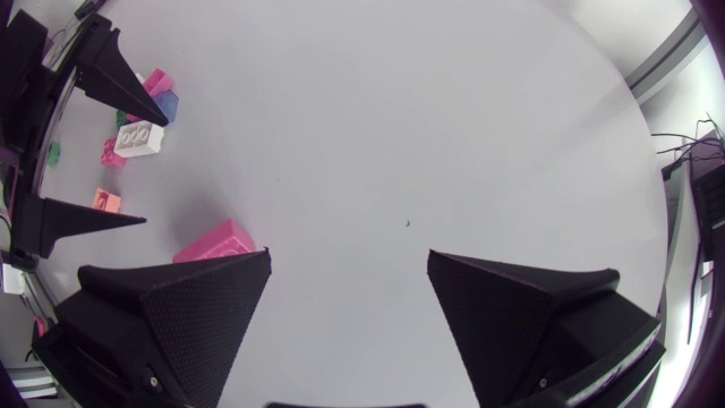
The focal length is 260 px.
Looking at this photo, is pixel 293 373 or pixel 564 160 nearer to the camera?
pixel 293 373

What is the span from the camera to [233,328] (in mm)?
76

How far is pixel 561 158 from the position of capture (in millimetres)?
214

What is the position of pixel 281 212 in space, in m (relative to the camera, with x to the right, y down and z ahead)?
(-0.056, 0.017, 0.196)

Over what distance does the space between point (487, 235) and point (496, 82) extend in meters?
0.17

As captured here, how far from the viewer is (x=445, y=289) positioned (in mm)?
93

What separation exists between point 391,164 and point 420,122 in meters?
0.05

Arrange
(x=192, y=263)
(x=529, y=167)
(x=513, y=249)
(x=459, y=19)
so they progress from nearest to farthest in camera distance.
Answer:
1. (x=192, y=263)
2. (x=513, y=249)
3. (x=529, y=167)
4. (x=459, y=19)

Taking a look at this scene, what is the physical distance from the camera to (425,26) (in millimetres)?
254

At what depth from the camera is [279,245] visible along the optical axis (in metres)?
0.19

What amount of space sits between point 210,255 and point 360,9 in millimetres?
306

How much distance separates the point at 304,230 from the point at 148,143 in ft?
0.58

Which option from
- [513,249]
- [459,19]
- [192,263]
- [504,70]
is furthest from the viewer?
[459,19]

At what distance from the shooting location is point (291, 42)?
9.58 inches

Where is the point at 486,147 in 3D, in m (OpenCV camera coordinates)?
(0.123, -0.039, 0.213)

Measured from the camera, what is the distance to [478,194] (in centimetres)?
20.1

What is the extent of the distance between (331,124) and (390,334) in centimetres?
17.8

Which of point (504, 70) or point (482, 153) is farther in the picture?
point (504, 70)

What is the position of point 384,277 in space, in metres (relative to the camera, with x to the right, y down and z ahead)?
(0.023, 0.064, 0.184)

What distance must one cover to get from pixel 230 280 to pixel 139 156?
0.24 m

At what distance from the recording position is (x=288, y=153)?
0.683 feet

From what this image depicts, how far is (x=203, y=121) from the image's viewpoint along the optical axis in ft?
0.71

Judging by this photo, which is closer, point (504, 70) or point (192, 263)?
point (192, 263)
